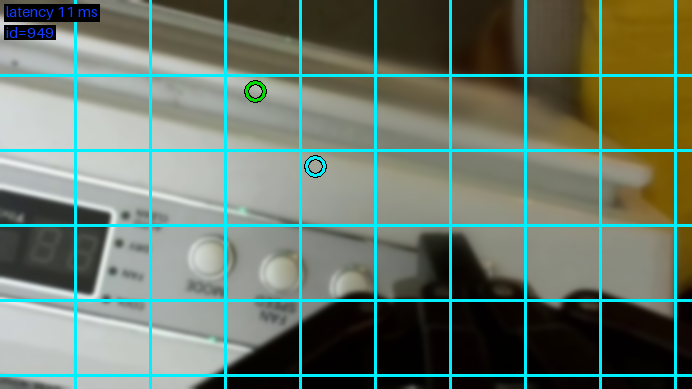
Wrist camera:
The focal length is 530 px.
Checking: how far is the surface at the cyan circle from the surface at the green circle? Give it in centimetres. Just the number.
3.6

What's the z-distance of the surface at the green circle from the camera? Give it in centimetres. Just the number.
19.6

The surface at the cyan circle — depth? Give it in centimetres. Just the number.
19.1

